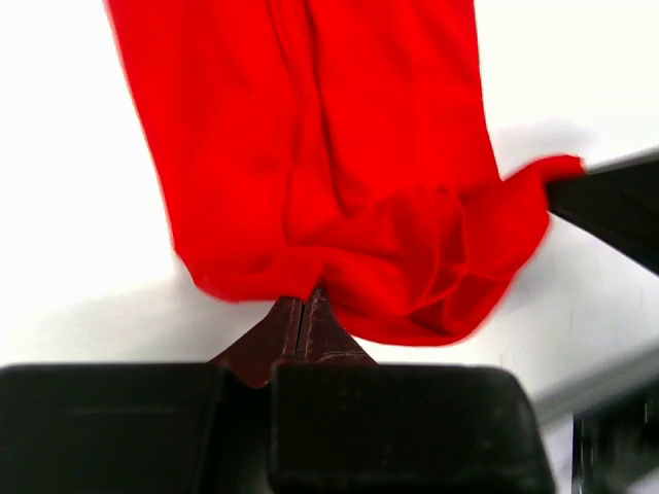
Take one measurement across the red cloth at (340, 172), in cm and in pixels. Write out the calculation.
True size ≈ 21.5 cm
Edge pixels: (158, 172), (579, 172)
Size in the image = 579 − 158 = 421 px
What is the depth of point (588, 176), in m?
0.19
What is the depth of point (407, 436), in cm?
3.1
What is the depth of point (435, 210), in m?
0.22
